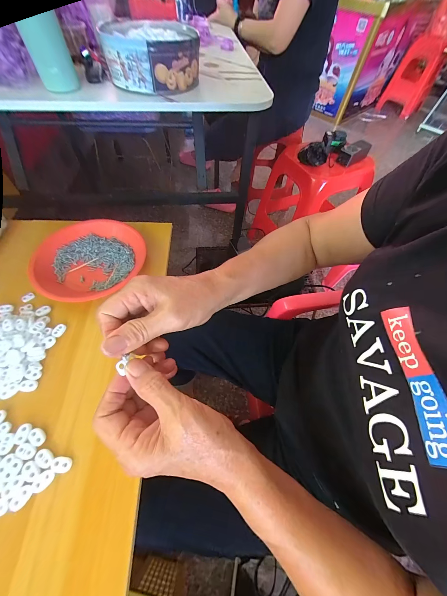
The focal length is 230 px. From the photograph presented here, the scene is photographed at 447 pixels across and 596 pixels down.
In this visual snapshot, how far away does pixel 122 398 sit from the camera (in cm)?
18.9

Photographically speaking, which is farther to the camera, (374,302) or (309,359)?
(309,359)

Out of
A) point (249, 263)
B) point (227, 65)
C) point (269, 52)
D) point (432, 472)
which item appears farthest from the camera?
point (269, 52)

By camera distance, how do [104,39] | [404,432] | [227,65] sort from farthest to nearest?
[227,65], [104,39], [404,432]

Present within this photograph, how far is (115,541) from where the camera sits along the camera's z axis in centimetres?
25.3

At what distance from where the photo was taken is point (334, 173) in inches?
31.07

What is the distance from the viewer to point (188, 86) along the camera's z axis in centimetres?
48.6

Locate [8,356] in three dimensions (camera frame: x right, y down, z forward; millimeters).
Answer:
(-309, 83, 324)

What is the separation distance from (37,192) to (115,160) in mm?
573

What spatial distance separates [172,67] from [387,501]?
0.691m

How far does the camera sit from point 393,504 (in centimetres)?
15.2

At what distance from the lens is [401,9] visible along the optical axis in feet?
4.970

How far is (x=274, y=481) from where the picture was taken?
0.193 m

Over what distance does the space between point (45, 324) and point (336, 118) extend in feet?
8.601

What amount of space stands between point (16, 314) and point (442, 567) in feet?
1.761

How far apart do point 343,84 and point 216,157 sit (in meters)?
1.590

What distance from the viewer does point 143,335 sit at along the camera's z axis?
198mm

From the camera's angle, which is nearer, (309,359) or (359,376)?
(359,376)

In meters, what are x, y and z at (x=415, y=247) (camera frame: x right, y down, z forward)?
(0.157, -0.041, 0.184)

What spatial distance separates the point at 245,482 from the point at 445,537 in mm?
119

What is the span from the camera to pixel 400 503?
0.489 feet

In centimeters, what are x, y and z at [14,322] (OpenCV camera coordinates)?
(-32.6, 3.8, 35.2)

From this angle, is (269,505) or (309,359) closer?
(269,505)
